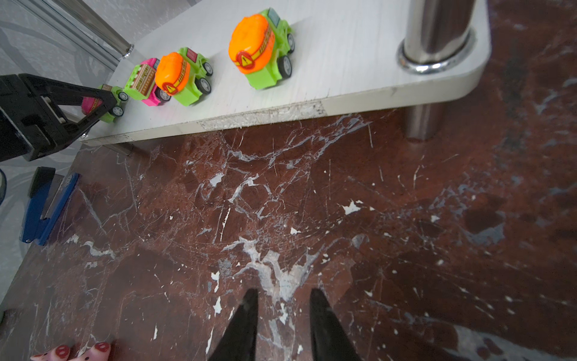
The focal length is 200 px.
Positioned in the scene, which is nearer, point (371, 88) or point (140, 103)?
point (371, 88)

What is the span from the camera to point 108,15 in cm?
53.0

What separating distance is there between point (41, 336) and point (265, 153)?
1.443ft

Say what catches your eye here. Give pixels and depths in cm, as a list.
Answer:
- blue stapler [47, 206]: 44.0 cm

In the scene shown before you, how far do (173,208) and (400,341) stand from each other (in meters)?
0.258

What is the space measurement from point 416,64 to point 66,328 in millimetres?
478

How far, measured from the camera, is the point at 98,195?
15.15 inches

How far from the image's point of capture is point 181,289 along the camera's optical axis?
209mm

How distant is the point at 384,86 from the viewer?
10.6 cm

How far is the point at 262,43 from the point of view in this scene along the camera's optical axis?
0.117 m

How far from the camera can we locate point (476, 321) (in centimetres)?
10.7

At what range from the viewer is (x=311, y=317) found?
8.8 centimetres

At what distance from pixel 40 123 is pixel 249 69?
23.0 cm

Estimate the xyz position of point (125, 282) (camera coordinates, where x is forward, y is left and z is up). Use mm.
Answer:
(257, 196, -119)

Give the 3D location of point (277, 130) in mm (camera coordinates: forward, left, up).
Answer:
(223, 4, 52)

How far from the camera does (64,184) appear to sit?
46.3cm

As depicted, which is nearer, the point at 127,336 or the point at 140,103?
the point at 127,336
